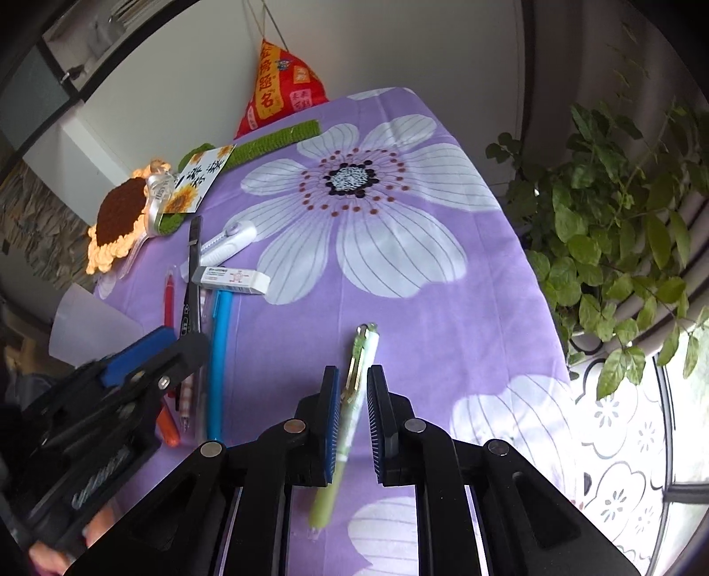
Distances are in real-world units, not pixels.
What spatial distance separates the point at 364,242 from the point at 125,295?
12.70 inches

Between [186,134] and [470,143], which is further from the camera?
[470,143]

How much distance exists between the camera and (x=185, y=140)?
49.1cm

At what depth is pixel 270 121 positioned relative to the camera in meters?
0.382

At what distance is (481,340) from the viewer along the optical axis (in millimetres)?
140

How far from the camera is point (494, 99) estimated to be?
474mm

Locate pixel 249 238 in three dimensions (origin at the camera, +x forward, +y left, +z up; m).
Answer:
(0.221, 0.089, 0.056)

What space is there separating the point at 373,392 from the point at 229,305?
5.74 inches

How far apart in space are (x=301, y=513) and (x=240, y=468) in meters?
0.094

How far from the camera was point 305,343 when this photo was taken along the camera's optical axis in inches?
6.69

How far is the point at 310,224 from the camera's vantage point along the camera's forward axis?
21.5cm

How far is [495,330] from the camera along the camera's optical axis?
140mm

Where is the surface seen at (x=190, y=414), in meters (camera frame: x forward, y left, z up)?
(0.168, 0.122, -0.084)

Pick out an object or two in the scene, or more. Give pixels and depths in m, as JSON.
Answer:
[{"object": "green pen", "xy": [354, 398], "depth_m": 0.142}]

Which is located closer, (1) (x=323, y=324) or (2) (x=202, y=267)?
(1) (x=323, y=324)

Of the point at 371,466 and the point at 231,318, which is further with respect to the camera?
the point at 231,318

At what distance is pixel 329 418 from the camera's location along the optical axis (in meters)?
0.083

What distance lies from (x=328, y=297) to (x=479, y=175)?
6.34 inches
